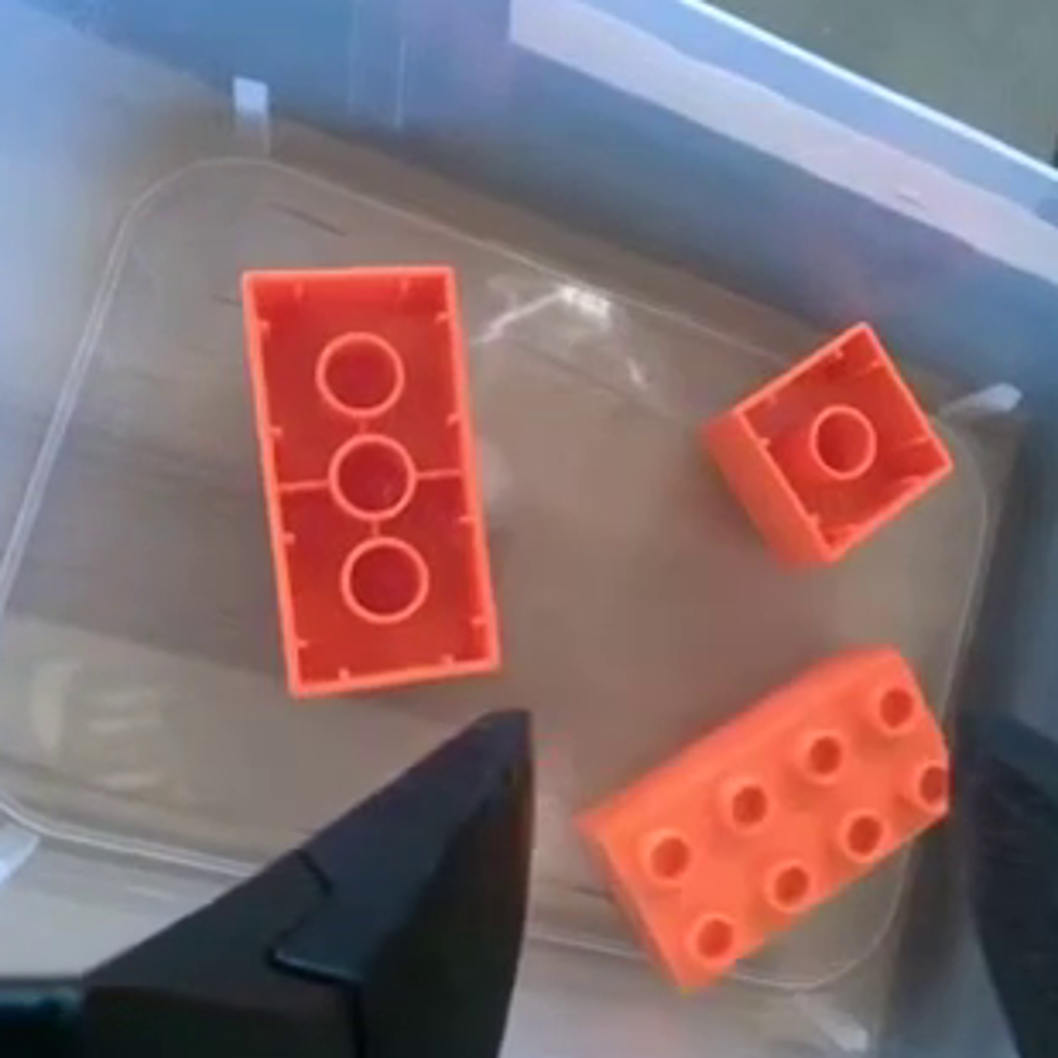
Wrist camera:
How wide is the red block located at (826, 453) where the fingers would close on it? 37 millimetres
